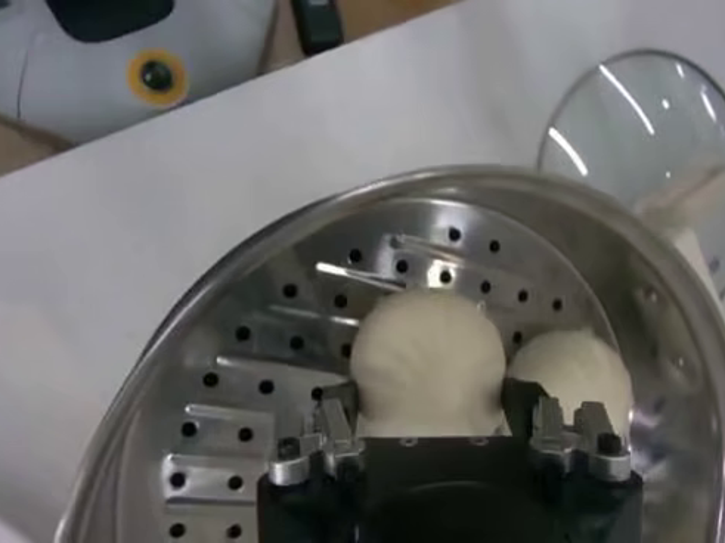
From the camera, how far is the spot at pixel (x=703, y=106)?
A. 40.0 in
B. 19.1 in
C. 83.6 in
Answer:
B
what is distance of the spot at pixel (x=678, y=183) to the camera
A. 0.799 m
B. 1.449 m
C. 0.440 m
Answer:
C
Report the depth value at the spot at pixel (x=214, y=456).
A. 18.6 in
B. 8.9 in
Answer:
B
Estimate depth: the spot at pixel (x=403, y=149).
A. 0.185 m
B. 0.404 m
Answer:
B
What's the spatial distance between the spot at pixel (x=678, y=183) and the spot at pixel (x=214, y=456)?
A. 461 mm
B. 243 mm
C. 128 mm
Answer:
A
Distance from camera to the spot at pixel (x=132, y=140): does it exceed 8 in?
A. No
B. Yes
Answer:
B
